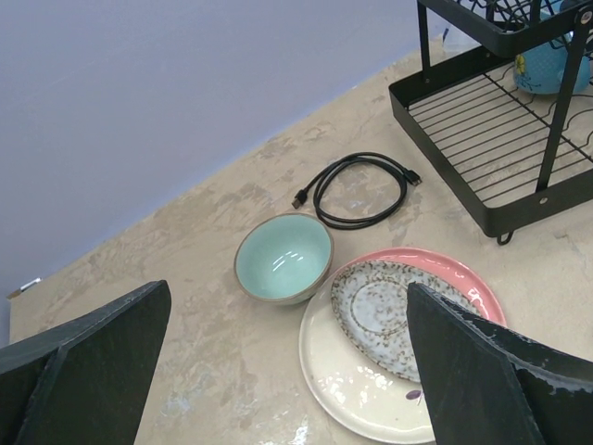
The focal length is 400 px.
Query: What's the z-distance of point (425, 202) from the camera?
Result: 51.7 cm
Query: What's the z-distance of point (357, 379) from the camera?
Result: 39.5 cm
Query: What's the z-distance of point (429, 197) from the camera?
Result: 51.9 cm
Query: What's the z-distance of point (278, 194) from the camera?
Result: 61.6 cm
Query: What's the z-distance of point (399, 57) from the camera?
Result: 74.7 cm
